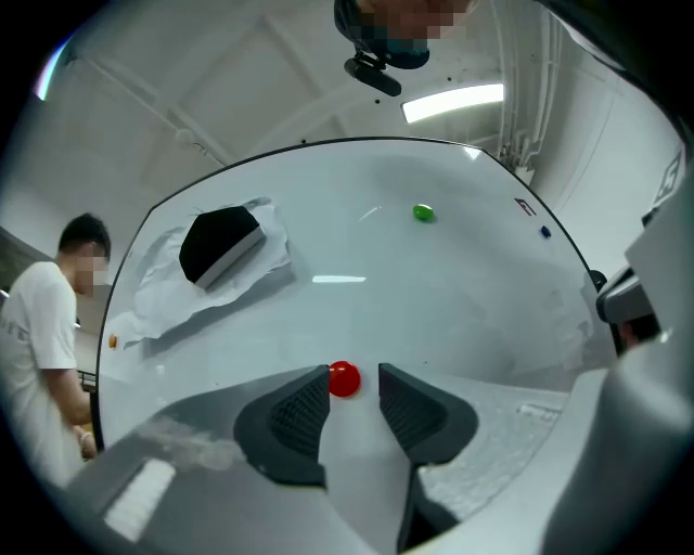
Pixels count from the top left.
[request] Range to the red magnet near [344, 378], in inches? Leave out the unit.
[reply] 4.9
[request] Which is at less depth: the spot at [398, 223] or the spot at [401, 324]?
[reply] spot at [401, 324]
[request] What's the camera's distance to the glossy whiteboard near [434, 293], in inches? Leave out the unit.
[reply] 6.5
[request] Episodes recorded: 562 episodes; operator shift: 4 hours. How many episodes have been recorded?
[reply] 562 episodes
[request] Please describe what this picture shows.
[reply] A wide-angle view shows a two-jawed gripper over a glossy white surface holding a few small coloured objects and a black item on crumpled white paper, with a person in a white T-shirt standing at the left.
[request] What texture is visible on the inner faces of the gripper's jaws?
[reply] The inner faces of the dark jaws have a fine, grid-like textured pattern.
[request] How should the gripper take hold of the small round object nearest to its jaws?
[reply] The jaws should be centred around the object and closed gently so that it does not slip or roll away.
[request] Estimate the distance between the camera and the spot at [441, 244]. Use inches. Leave out the unit.
[reply] 7.6
